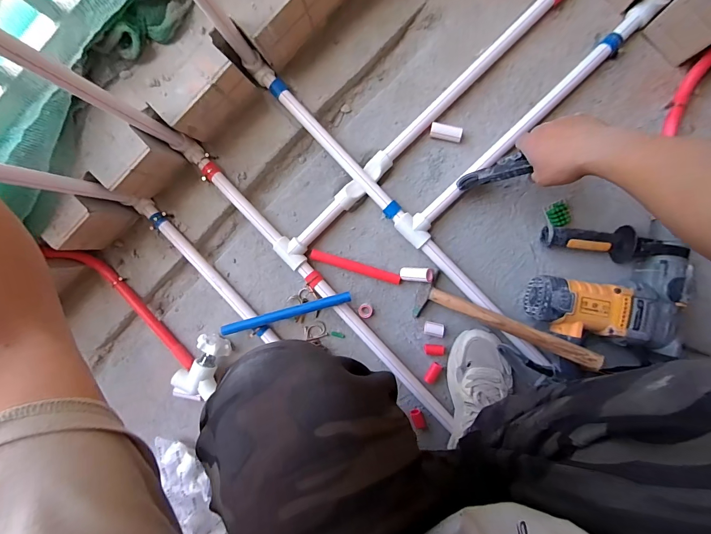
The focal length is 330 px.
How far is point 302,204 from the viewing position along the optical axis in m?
0.661

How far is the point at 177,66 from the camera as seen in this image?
1.762ft

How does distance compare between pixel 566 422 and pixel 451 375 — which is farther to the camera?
pixel 451 375

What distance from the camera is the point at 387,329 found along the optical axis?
0.654 metres

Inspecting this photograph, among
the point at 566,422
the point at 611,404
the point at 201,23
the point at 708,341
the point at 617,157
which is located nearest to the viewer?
the point at 611,404

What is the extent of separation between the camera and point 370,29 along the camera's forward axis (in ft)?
2.063

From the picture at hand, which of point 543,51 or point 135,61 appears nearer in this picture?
point 135,61

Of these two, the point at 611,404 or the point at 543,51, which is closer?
the point at 611,404

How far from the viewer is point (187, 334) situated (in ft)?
2.279

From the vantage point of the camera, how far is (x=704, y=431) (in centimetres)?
20.7

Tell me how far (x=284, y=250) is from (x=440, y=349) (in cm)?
35.1

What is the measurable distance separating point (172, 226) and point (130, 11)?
1.147 feet

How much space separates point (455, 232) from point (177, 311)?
1.948ft

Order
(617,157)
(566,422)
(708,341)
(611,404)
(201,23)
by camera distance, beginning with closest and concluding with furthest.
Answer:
(611,404) → (566,422) → (617,157) → (201,23) → (708,341)

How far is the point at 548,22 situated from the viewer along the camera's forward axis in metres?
0.583

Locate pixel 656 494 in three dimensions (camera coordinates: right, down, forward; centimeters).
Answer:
(19.6, 14.8, 21.6)

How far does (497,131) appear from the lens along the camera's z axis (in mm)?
610

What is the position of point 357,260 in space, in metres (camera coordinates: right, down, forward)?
(0.004, -0.014, 0.655)

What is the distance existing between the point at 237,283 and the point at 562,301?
0.598m

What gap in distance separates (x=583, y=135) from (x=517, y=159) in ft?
0.451

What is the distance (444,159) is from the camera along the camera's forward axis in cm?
62.6

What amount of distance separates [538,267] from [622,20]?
1.431 feet

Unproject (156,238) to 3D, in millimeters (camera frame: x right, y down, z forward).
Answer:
(-413, -60, 685)
